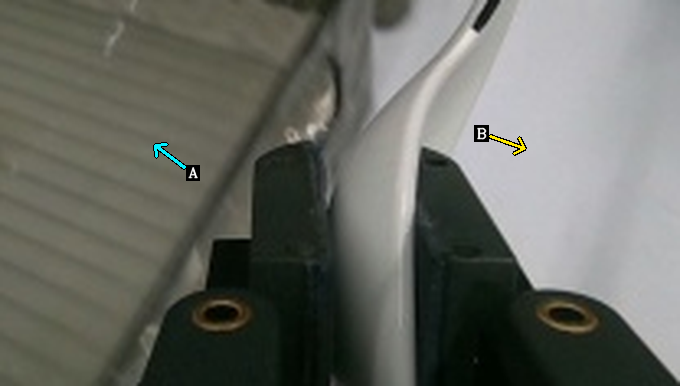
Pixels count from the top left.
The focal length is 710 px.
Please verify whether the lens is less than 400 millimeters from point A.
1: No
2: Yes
2
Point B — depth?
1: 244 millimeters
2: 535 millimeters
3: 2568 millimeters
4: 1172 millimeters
1
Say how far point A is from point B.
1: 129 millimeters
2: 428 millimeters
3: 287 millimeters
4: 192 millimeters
1
